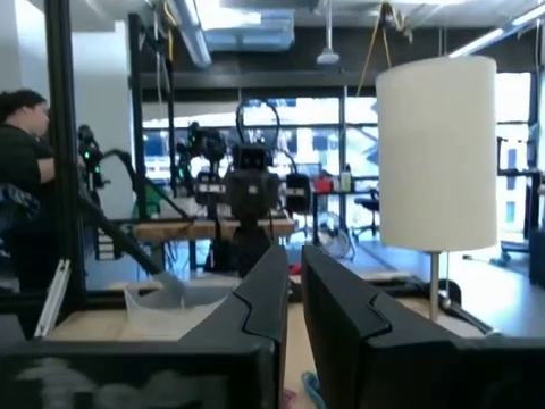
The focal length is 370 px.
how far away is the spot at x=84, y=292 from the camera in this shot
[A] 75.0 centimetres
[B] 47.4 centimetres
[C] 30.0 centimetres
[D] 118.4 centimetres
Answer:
[A] 75.0 centimetres
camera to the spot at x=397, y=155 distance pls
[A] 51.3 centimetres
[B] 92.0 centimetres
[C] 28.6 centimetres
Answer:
[A] 51.3 centimetres
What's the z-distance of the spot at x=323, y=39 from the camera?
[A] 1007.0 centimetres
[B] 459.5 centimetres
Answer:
[B] 459.5 centimetres
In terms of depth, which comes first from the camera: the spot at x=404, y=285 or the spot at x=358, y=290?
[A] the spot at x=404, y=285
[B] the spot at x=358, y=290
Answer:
[B] the spot at x=358, y=290
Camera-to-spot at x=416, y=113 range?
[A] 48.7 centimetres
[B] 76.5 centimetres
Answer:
[A] 48.7 centimetres
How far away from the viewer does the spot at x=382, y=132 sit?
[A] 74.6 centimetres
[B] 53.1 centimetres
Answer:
[B] 53.1 centimetres
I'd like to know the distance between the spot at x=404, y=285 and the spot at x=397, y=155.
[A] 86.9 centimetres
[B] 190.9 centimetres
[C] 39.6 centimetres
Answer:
[C] 39.6 centimetres
